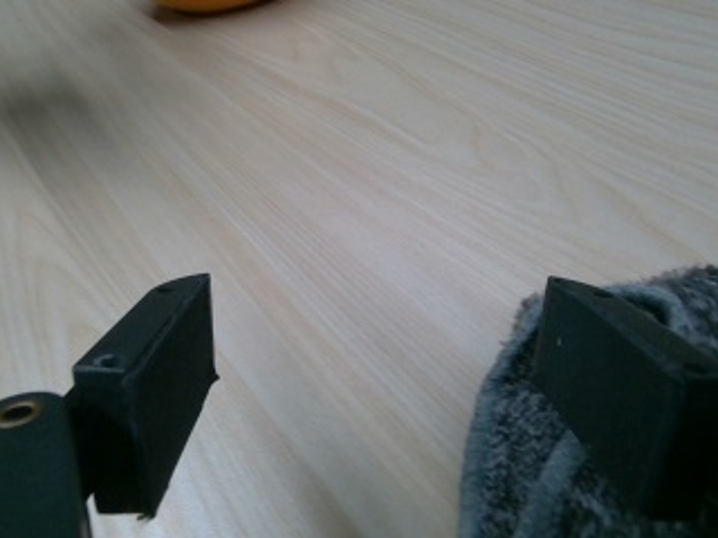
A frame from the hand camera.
[request] Which object, pixel x=135, y=72 or pixel x=413, y=467, has more distance to the camera? Use a full sentence.
[reply] Between pixel x=135, y=72 and pixel x=413, y=467, the object deeper in the scene is pixel x=135, y=72.
[request] Say how far the grey fuzzy cloth near x=512, y=462 is from pixel x=492, y=460. [centimeters] Use a full sentence.
[reply] distance from the grey fuzzy cloth near x=512, y=462 to pixel x=492, y=460 is roughly 0.4 cm
[request] Tell me whether pixel x=216, y=305 is closer to the camera than pixel x=492, y=460.
[reply] No
[request] How much is the distance from pixel x=629, y=34 to pixel x=135, y=72, in centimeters? Use a full sentence.
[reply] As the crow flies, pixel x=629, y=34 to pixel x=135, y=72 is 27.7 cm.
